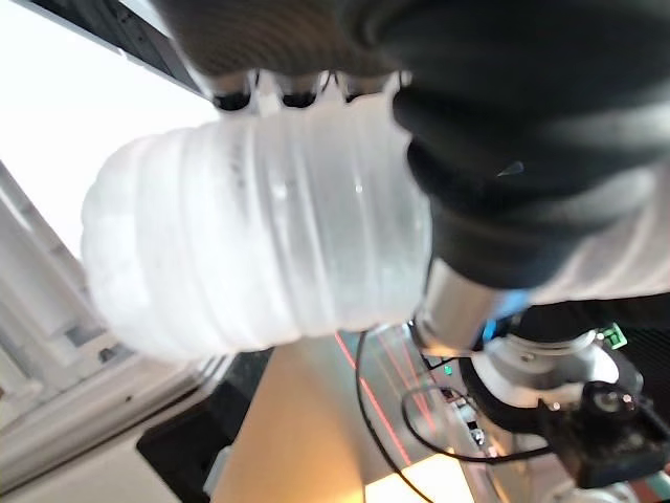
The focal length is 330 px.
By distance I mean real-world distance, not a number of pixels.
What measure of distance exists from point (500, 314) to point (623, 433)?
145 millimetres

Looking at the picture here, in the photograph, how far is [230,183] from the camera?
0.295 feet

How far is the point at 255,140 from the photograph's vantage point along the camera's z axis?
0.092 metres

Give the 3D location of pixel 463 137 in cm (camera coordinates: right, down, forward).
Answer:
(2.1, -2.3, 5.6)

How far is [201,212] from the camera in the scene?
0.294 ft

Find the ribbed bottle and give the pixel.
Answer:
(262, 240)

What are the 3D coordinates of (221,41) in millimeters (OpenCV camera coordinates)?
(-27, -52, 75)

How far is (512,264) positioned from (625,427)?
0.541ft

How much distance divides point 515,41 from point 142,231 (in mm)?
93

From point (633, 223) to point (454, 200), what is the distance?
5.8 centimetres

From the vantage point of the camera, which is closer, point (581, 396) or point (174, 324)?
point (174, 324)

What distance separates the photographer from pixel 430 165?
0.225ft

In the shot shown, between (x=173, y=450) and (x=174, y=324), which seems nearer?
(x=174, y=324)

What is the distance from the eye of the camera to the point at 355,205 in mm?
93

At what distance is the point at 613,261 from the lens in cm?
9.2

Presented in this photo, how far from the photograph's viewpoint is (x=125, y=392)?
0.445 feet

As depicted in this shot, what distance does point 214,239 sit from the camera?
91 millimetres
